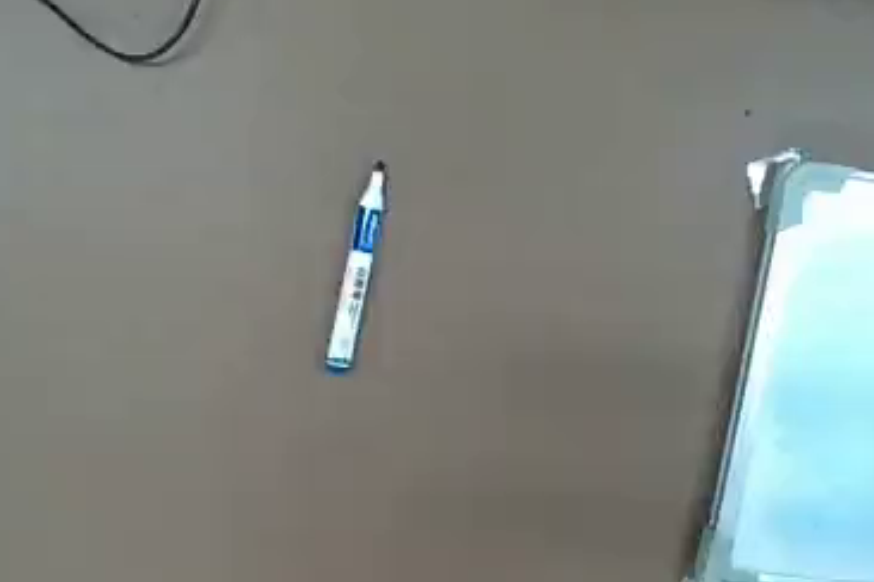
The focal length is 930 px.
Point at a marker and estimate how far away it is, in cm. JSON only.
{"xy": [373, 201], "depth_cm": 58.8}
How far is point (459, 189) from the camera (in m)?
0.596
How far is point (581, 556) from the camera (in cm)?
65.0
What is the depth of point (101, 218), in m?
0.590
